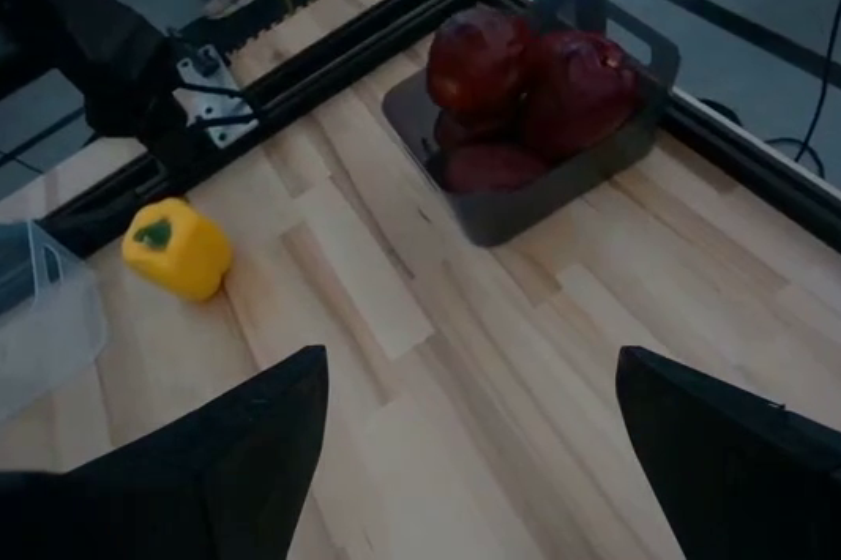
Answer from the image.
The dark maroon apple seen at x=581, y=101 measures 7.6cm across.
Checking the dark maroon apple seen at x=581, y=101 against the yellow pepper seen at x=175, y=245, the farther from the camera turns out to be the yellow pepper.
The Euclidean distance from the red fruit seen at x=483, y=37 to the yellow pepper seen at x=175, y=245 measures 28.5cm.
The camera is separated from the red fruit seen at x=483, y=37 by 34.8cm.
